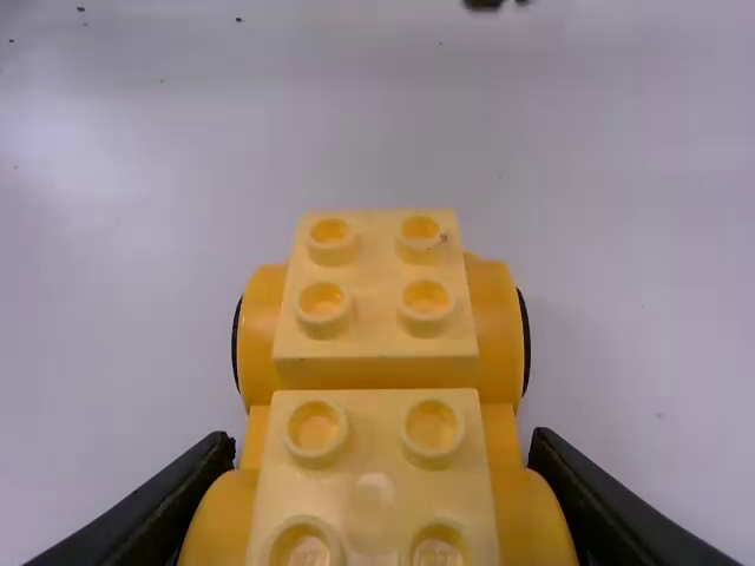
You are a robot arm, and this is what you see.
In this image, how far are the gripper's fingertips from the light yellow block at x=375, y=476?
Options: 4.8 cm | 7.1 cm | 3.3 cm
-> 3.3 cm
